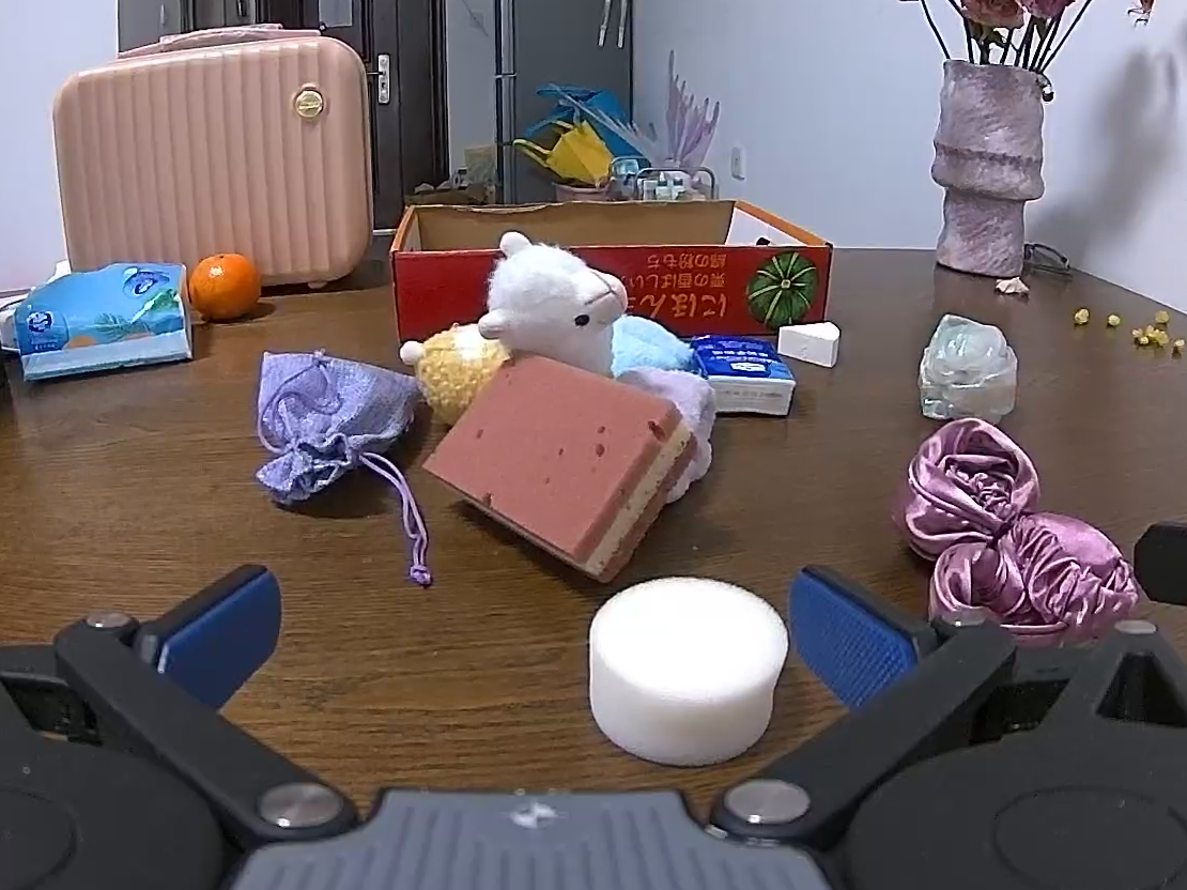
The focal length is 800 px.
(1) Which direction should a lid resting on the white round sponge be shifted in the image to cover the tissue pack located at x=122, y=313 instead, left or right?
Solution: left
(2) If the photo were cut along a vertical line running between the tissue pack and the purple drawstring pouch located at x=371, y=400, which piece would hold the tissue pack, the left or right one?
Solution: left
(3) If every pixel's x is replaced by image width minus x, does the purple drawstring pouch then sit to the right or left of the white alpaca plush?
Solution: right
